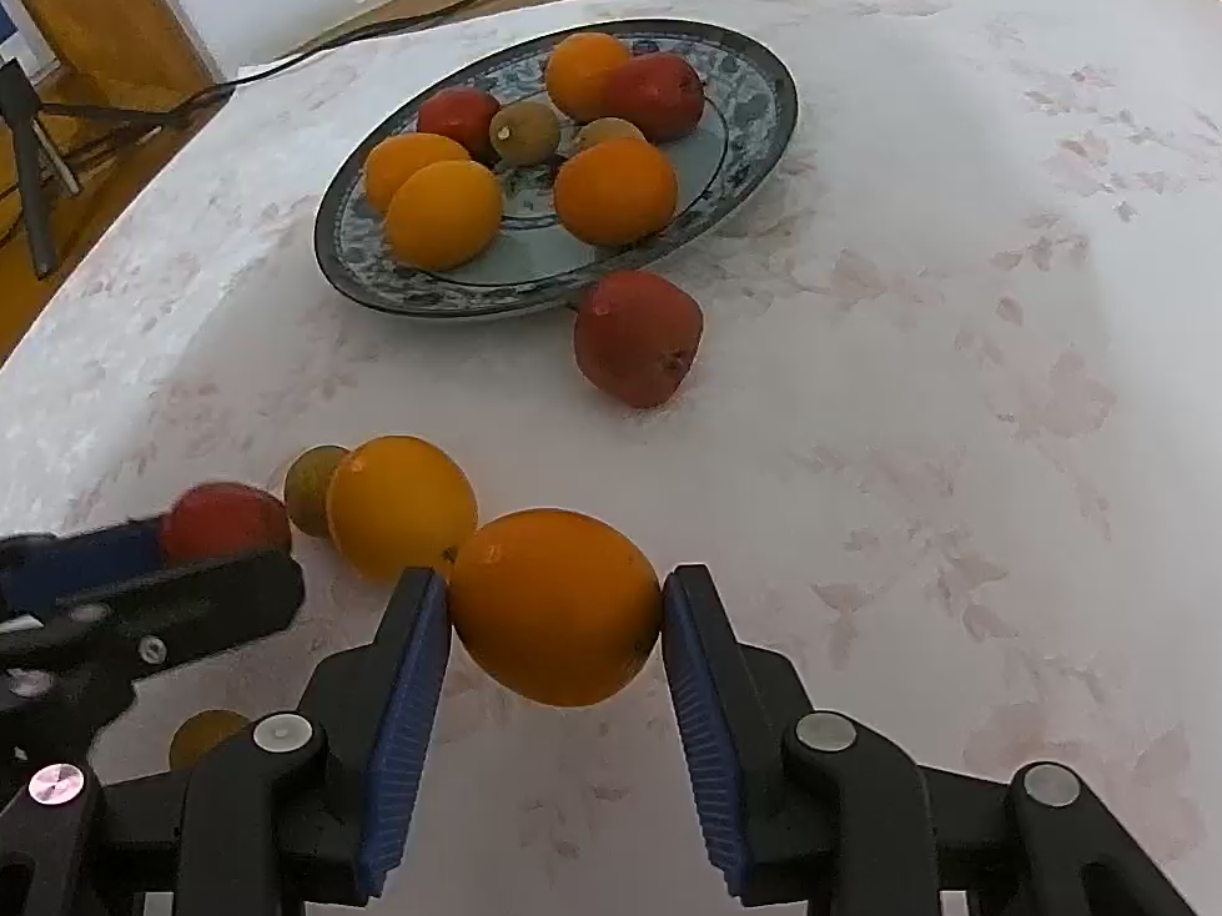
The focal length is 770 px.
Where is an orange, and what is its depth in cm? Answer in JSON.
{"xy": [554, 602], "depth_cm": 11.0}
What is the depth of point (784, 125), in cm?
22.1
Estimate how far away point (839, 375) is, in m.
0.180
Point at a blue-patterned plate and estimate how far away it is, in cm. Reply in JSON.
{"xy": [533, 265], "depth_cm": 23.7}
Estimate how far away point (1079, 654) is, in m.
0.118
